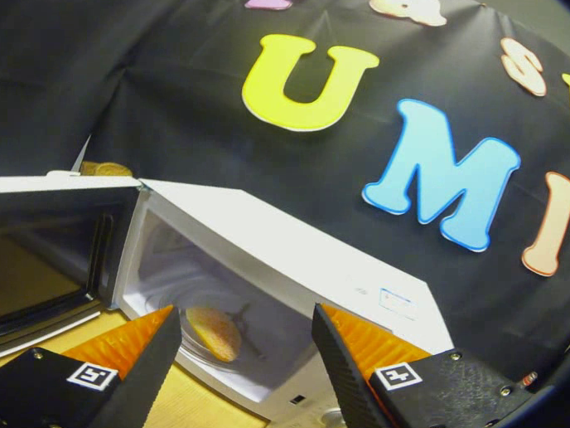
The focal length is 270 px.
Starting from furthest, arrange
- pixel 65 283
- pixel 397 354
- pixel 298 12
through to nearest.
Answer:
pixel 298 12 > pixel 65 283 > pixel 397 354

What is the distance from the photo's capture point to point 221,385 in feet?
0.858

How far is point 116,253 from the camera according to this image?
29.4 centimetres

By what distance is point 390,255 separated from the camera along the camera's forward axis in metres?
0.557

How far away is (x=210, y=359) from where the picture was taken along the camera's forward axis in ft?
0.946

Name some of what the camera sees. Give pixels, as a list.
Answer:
- microwave oven [296,253]
- glass turntable [213,352]

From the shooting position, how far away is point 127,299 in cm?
31.4

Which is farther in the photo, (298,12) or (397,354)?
(298,12)

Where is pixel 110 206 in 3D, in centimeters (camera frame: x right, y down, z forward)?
(-20.2, -0.7, 26.2)

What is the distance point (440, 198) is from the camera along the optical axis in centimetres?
51.8

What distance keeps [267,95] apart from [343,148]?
0.259 m

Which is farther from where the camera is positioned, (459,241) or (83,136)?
(83,136)

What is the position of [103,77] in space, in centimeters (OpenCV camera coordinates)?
(-59.3, -52.3, 62.5)

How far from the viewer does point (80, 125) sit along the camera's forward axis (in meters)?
0.640

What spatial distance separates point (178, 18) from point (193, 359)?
3.688ft

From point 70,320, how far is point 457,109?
2.857 feet

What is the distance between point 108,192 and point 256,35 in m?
0.725

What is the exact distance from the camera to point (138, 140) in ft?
2.286
